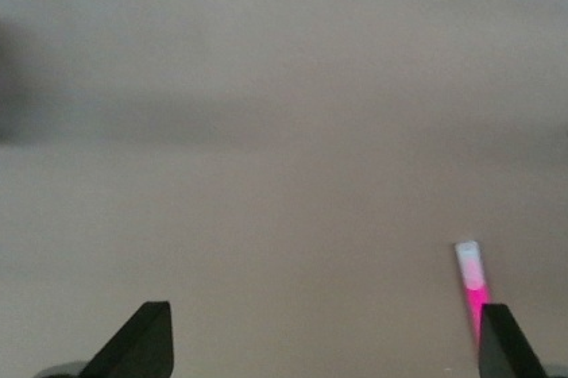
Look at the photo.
Q: How far forward must the end effector still travel before its fingertips draw level with the pink marker at (467,250)?
A: 0.225 metres.
Q: Relative to my fingertips, how far to the side is the pink marker at (467,250)?
A: 0.091 metres to the right.
